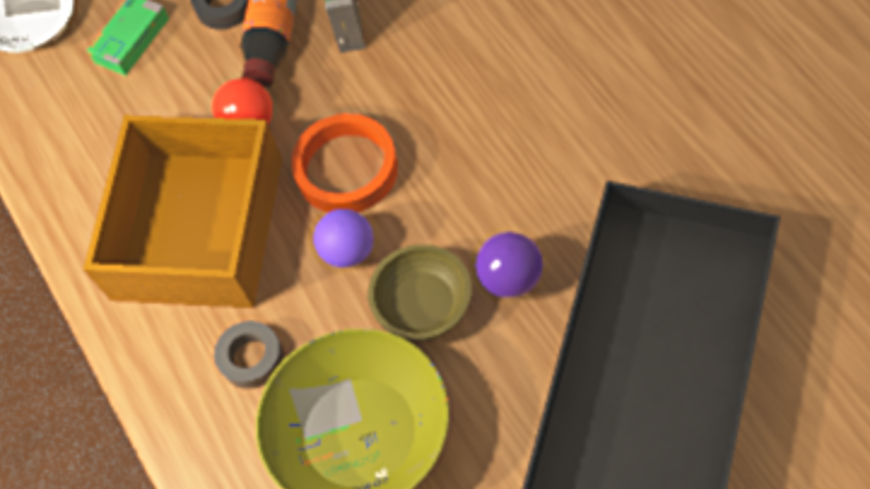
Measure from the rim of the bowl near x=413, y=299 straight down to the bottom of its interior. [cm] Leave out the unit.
2
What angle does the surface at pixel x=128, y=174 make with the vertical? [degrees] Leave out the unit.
1
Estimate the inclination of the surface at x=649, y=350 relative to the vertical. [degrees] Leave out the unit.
90
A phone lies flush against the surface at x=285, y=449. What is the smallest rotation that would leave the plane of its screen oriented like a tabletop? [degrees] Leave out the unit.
49
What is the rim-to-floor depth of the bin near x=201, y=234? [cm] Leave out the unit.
6
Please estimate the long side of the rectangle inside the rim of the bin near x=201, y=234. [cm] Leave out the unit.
14
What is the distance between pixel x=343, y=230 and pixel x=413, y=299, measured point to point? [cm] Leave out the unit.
9
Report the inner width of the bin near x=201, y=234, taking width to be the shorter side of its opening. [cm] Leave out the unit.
12
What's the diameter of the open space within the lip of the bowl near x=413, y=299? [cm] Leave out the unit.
8
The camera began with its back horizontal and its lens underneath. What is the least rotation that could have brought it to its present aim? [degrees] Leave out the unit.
28
